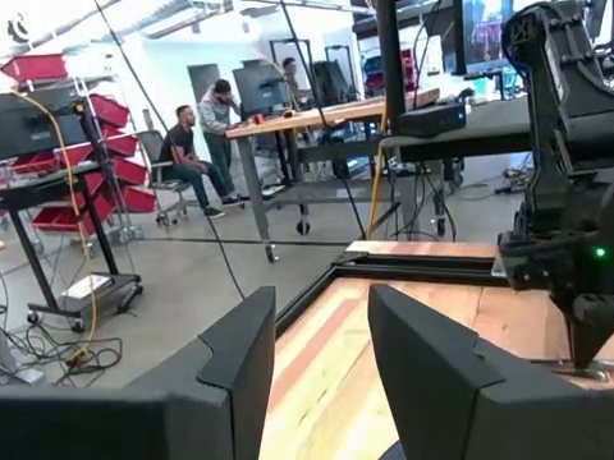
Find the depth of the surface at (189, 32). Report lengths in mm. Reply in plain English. The depth of the surface at (189, 32) is 5435 millimeters.
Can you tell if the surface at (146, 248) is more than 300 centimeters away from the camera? Yep
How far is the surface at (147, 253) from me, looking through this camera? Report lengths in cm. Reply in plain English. The surface at (147, 253) lies at roughly 380.9 centimeters from the camera.
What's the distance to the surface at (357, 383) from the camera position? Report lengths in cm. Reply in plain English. The distance from the camera to the surface at (357, 383) is 55.9 centimeters.
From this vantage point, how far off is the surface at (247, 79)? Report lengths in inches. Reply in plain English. The distance between the lens and the surface at (247, 79) is 159.1 inches.
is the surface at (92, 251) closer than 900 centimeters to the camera Yep
